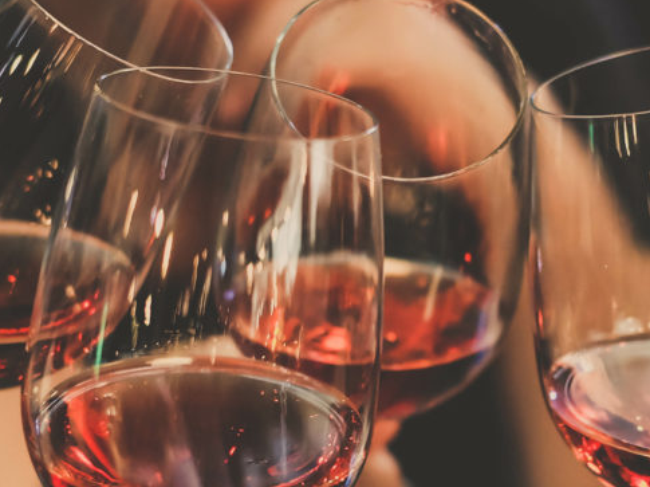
* **distance from camera to the wine glass rim at pixel (232,132) (cm):** 40.0
* **measured depth of pixel (322,420) (cm):** 41.9
* **pixel (341,458) depth from viewpoint (cm):** 42.0
* **pixel (343,254) range from camera (cm):** 40.8
* **pixel (220,365) distance to camera (cm):** 41.9
